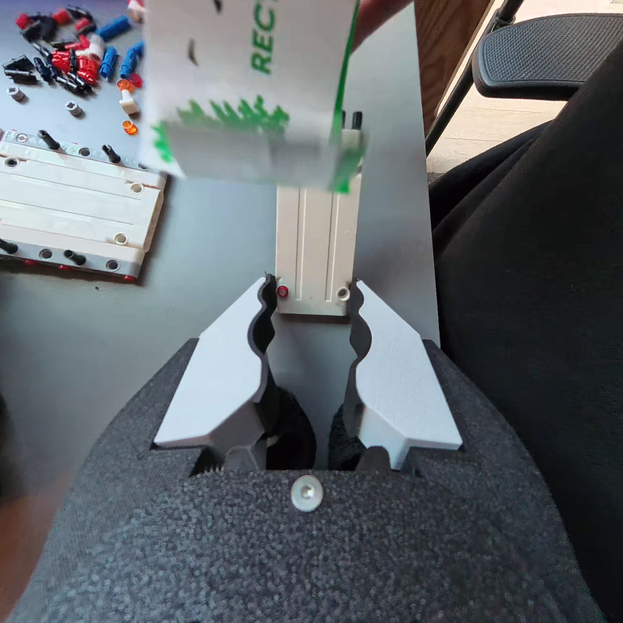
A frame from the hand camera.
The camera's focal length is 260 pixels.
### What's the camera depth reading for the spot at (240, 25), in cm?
4.7 cm

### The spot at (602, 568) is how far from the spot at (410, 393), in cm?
10.1 cm

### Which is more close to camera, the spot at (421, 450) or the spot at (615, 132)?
the spot at (421, 450)

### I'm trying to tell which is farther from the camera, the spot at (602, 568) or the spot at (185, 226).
the spot at (185, 226)

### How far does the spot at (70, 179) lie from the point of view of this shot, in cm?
14.6 cm

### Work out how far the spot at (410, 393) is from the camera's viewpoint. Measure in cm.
7.4 cm

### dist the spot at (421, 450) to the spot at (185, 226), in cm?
16.3 cm

